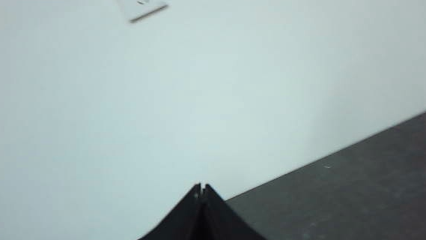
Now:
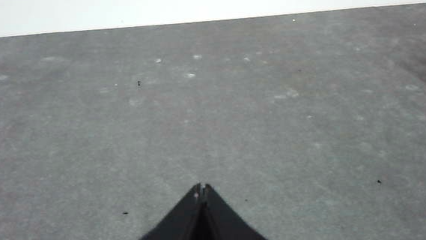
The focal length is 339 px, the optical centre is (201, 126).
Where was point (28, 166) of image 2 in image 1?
out of view
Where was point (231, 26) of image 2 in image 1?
[270, 190]
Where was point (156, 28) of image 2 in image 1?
hidden
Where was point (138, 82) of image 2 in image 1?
out of view
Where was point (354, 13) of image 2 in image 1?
[370, 143]
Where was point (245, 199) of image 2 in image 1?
out of view
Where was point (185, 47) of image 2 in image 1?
hidden
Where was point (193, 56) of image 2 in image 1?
out of view
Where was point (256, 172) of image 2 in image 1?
out of view
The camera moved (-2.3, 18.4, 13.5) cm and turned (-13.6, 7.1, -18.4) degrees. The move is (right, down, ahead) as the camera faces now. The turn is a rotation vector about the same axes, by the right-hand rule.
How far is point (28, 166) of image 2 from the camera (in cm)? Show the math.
Match in image 1: out of view, so can't triangulate
Depth ~ 33.3 cm
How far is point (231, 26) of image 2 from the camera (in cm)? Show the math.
Match in image 1: (270, 190)
Lens distortion: small
With the camera's turn undone = (270, 190) rotated by (13.6, -7.1, 18.4) degrees = (216, 121)
Parallax in y = 121 - 26 = 95 px
Pixels from centre = 121 - 126 = -5 px
Depth = (focal length * move down - pixels from centre * move ahead) / parallax = (339 * 18.4 - (-5) * 13.5) / 95 = (6237.6 - (-67.5)) / 95 = 6305.1 / 95 = 66.4 cm
